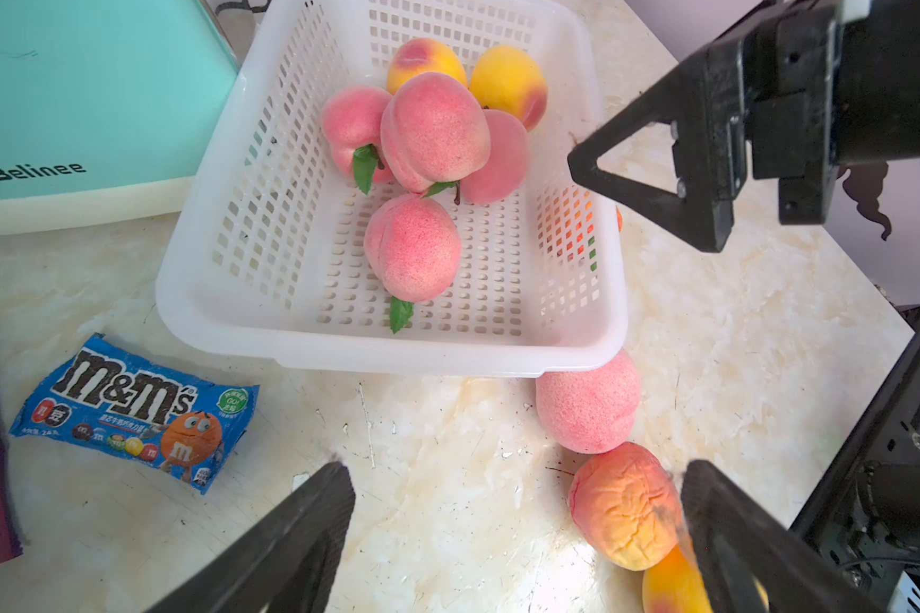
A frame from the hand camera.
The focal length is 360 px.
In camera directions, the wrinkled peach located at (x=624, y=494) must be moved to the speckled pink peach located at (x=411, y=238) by 0.143 m left, 0.160 m up and 0.010 m forward.
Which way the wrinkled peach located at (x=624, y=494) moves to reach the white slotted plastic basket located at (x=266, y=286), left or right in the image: left.
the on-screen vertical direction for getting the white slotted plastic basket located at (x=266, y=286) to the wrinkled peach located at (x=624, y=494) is down
